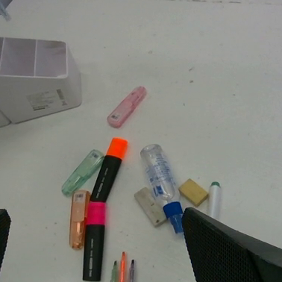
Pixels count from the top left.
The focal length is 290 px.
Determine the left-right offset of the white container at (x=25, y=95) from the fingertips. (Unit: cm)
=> Something like 12.2 centimeters to the left.
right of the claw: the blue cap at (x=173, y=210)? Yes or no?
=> yes
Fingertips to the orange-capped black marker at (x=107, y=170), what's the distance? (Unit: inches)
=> 11.1 inches from the fingertips.
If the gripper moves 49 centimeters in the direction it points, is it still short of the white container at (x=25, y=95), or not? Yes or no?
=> no
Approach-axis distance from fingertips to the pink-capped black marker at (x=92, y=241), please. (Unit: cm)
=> About 9.9 centimeters, forward only.
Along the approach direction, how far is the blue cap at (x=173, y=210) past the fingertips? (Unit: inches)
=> The blue cap at (x=173, y=210) is 4.6 inches ahead.
